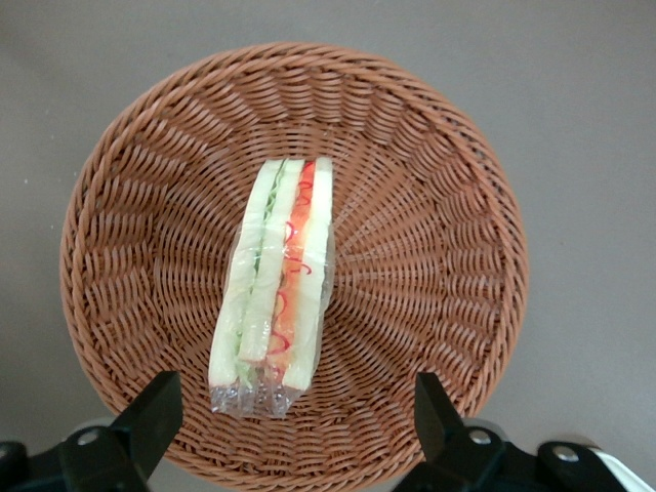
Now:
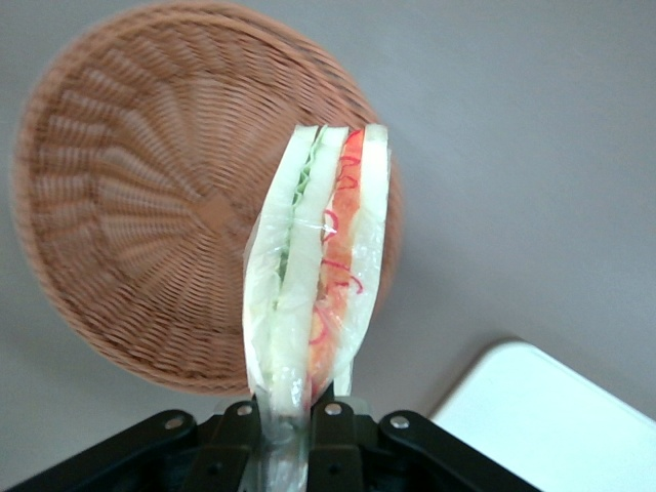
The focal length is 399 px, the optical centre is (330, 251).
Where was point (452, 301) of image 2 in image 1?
[528, 395]
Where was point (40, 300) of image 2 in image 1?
[49, 350]
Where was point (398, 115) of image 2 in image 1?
hidden
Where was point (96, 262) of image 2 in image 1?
[139, 316]
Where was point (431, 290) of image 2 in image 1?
[508, 381]
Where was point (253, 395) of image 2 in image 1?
on the gripper
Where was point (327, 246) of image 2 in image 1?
moved
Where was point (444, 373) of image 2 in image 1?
hidden
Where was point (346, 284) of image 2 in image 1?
moved
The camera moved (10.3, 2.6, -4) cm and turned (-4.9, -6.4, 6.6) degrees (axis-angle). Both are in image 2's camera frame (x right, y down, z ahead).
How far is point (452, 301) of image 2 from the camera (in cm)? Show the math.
In image 1: (528, 395)
Lens distortion: small
Corrected for the turn = (528, 395) rotated by (4.9, 6.4, -6.6) degrees = (595, 339)
Disparity in x = 595 - 452 = 143 px
Pixels from centre = 595 - 330 = 265 px
Depth = (focal length × move right - pixels from centre × move ahead) / disparity = (399 × 10.3 - 265 × (-4)) / 143 = (4109.7 - (-1060)) / 143 = 5169.7 / 143 = 36.2 cm
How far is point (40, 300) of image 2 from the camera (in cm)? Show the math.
In image 1: (49, 350)
Lens distortion: small
Corrected for the turn = (49, 350) rotated by (4.9, 6.4, -6.6) degrees = (125, 336)
Disparity in x = 125 - 40 = 85 px
Pixels from centre = 125 - 330 = -205 px
Depth = (focal length × move right - pixels from centre × move ahead) / disparity = (399 × 10.3 - (-205) × (-4)) / 85 = (4109.7 - 820) / 85 = 3289.7 / 85 = 38.7 cm
